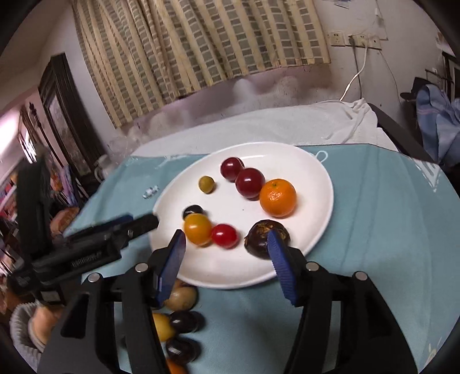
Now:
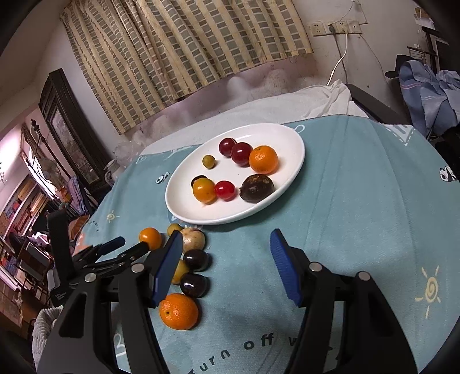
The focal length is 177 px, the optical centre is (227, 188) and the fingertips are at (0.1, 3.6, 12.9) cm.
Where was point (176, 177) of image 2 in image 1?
[166, 197]
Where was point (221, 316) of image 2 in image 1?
out of view
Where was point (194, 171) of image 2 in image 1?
[188, 193]
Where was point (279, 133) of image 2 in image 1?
[298, 160]
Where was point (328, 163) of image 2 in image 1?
[358, 213]
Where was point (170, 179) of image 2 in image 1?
[159, 200]
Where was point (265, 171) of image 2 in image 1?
[280, 214]
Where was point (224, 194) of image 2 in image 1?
[223, 241]
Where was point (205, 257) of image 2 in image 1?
[196, 320]
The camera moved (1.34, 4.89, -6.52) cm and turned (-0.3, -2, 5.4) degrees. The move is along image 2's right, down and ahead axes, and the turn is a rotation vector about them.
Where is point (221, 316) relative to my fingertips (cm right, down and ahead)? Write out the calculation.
Same point in image 1: out of view, so can't triangulate
Depth ~ 14.9 cm
Right of the camera ~ -0.6 cm
Down from the camera ~ 13.3 cm
From the fingertips = (right, down, depth) - fingertips = (-0.6, 13.3, 14.9) - (0.1, 3.6, 12.9) = (-0.7, 9.7, 2.0) cm
Would the fingertips close on that exact spot? no
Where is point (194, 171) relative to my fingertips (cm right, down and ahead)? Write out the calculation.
Same point in image 1: (188, 193)
Lens distortion: small
With the camera's turn undone = (188, 193) rotated by (0.3, 2, -5.4) degrees = (195, 195)
Shift in y = 195 - 171 = 24 px
Pixels from centre = 195 - 188 = 7 px
Depth = (focal length * move down - pixels from centre * move ahead) / shift = (177 * 4.89 - 7 * (-6.52)) / 24 = (865.53 - (-45.64)) / 24 = 911.17 / 24 = 38.0 cm
Right of the camera = (x - centre x) * depth / focal length = (194 - 227) * 38.0 / 177 = -7.1 cm
Down from the camera = (y - centre y) * depth / focal length = (171 - 188) * 38.0 / 177 = -3.6 cm
From the fingertips = (right, down, depth) - fingertips = (-7.1, -3.6, 38.0) - (0.1, 3.6, 12.9) = (-7.2, -7.2, 25.1) cm
Would the fingertips close on that exact spot? no
